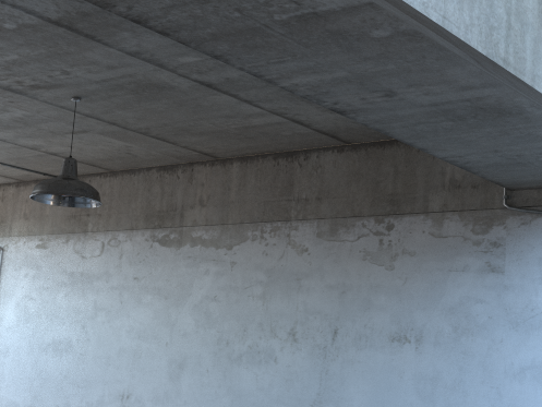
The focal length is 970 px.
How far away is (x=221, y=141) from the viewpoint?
797cm

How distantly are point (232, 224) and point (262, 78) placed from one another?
3.83 meters

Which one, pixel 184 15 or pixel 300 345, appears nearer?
pixel 184 15

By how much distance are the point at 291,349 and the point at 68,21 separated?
11.2ft

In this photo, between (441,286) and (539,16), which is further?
(441,286)

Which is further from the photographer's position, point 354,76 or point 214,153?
point 214,153

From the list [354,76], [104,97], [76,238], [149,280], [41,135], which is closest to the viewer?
[354,76]

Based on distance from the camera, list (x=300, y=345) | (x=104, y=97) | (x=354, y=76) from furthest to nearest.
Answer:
(x=300, y=345)
(x=104, y=97)
(x=354, y=76)

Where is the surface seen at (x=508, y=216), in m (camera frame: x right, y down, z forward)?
(1.67, 0.09, 6.77)

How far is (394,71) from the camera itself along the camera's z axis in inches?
173

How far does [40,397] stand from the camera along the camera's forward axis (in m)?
9.56

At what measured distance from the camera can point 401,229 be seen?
24.0 ft

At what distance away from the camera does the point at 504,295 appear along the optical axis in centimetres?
668

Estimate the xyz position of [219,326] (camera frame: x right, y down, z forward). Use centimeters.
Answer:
(-44, 106, 827)

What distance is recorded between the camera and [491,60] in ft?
13.7

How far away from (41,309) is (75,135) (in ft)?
7.94

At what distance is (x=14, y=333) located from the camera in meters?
10.0

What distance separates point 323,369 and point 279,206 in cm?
143

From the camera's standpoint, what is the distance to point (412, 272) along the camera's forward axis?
717 cm

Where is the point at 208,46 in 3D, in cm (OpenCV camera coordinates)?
(-27, -68, 425)

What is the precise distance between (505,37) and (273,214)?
4067 millimetres

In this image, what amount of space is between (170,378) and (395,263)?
2.46 metres

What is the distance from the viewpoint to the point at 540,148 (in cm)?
559
